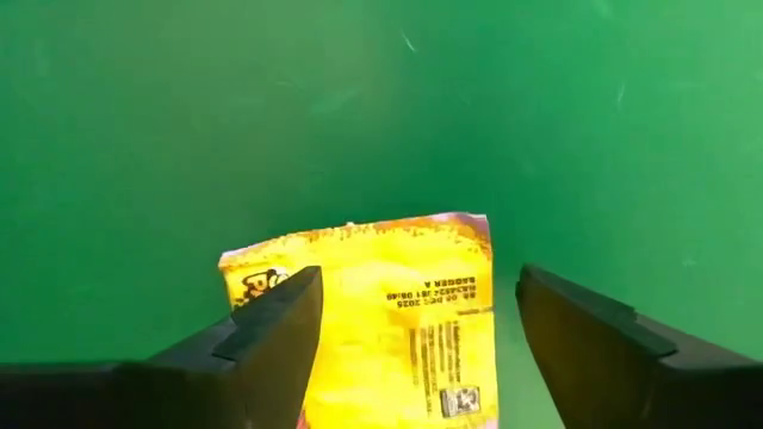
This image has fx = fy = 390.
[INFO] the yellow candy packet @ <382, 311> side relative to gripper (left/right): left
